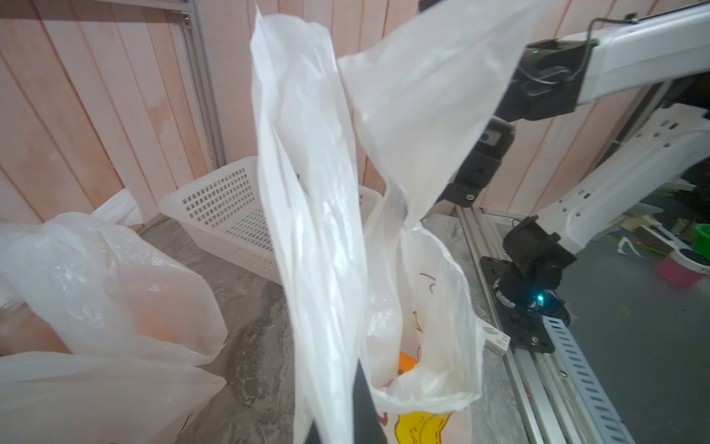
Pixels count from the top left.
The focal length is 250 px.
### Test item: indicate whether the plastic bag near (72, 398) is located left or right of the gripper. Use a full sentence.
To reach the plastic bag near (72, 398), the hand has to go left.

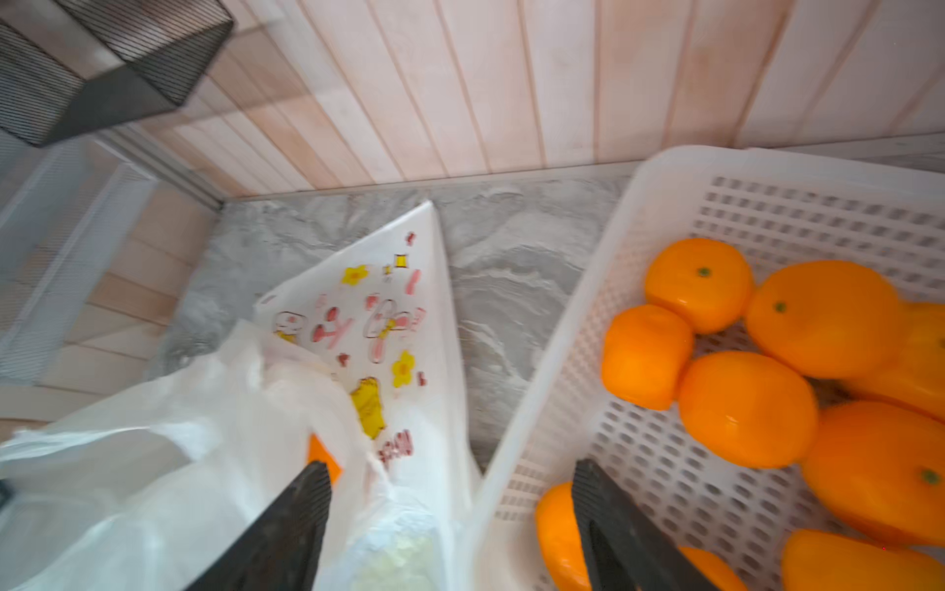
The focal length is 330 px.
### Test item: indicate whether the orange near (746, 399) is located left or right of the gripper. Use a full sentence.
To reach the orange near (746, 399), the hand has to go right.

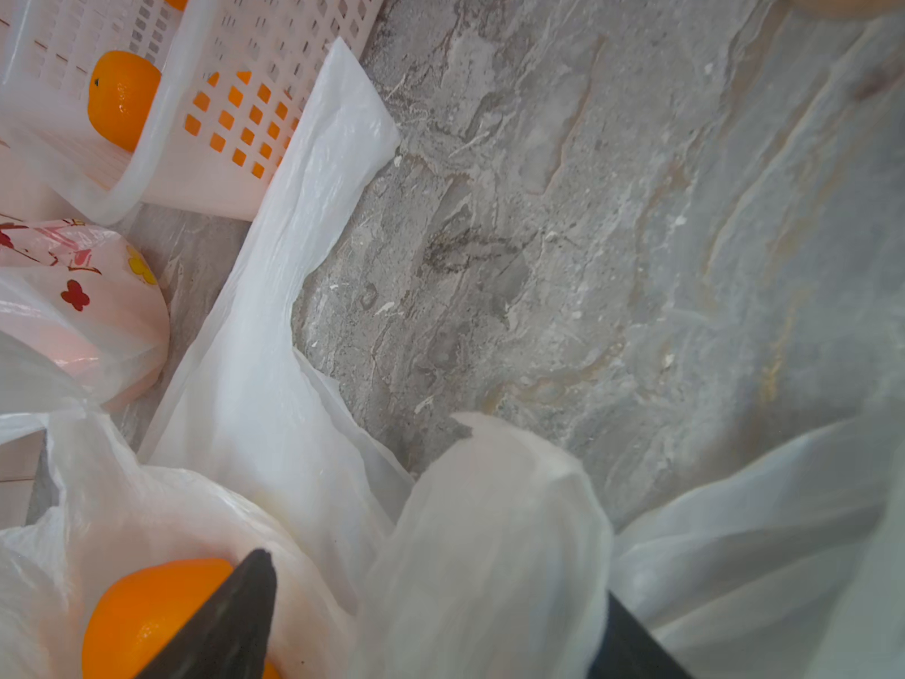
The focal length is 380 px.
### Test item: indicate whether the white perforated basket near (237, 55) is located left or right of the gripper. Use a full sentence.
To reach the white perforated basket near (237, 55), the hand has to go left.

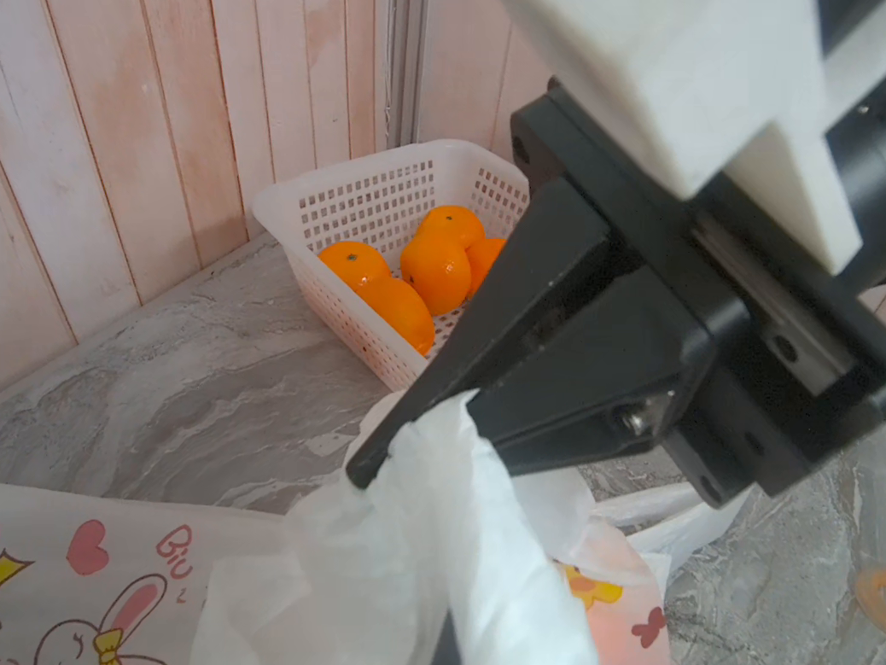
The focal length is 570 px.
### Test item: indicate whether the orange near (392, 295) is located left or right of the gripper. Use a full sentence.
To reach the orange near (392, 295), the hand has to go left.

